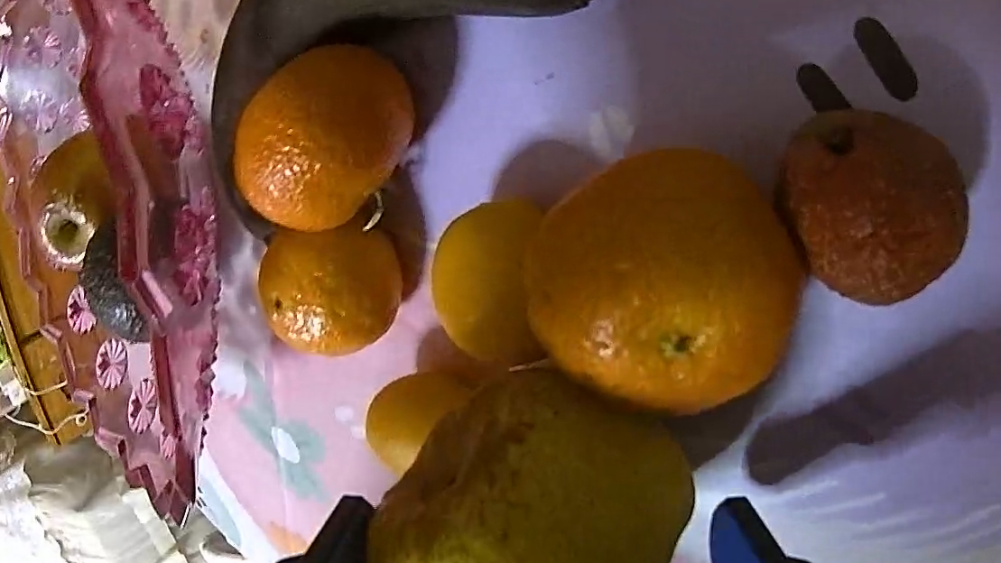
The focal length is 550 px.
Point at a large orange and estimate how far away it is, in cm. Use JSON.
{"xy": [664, 275], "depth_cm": 7.5}
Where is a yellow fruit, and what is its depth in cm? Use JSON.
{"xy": [519, 552], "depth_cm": 8.2}
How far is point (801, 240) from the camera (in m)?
0.075
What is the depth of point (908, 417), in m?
0.097
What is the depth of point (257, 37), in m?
0.103
